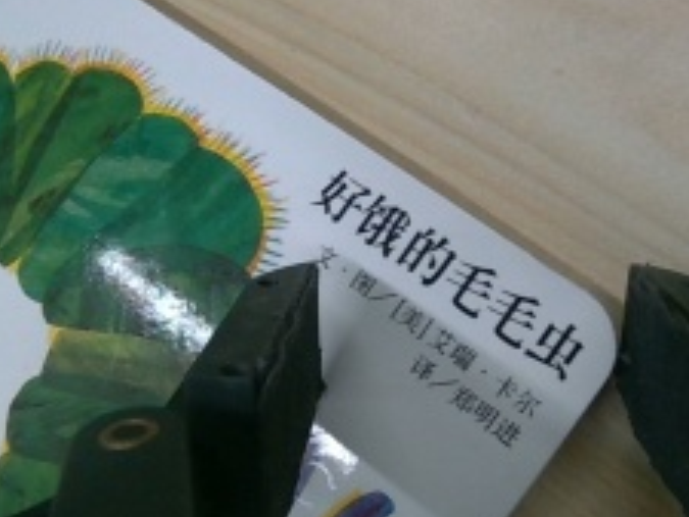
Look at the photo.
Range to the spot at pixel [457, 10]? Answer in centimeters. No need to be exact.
13
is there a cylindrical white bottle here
no
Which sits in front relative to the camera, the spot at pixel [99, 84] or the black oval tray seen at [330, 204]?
not in the image
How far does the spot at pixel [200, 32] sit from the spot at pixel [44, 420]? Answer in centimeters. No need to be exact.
9
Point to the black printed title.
[470, 295]
